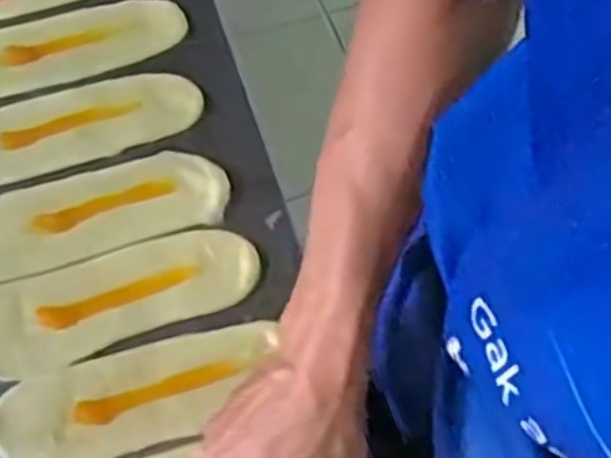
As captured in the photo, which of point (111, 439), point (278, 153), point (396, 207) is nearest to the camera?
point (396, 207)

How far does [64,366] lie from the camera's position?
540mm

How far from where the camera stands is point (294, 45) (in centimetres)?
179.6

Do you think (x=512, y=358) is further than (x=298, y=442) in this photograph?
No

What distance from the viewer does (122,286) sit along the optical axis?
567 mm

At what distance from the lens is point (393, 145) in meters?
0.403

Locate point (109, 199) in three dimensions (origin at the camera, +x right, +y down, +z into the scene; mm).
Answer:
(-139, -20, 598)

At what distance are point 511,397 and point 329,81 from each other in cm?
153.3

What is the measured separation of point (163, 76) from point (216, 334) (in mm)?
211

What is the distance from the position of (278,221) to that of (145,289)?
103mm

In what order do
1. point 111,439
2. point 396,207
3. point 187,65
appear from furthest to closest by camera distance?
1. point 187,65
2. point 111,439
3. point 396,207

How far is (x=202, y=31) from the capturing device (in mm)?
667

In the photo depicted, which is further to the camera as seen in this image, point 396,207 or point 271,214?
point 271,214

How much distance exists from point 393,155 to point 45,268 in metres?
0.287

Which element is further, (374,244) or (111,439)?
(111,439)

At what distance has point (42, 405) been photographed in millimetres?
527

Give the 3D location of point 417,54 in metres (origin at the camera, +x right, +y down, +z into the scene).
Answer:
(0.052, -0.081, 0.399)

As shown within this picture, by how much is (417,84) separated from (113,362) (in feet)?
0.896

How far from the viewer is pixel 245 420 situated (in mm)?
433

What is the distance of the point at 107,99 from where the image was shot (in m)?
0.632

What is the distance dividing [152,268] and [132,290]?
2.1cm

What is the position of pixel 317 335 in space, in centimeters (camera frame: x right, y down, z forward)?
(0.6, 5.3, 41.8)

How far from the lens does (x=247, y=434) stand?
0.431m
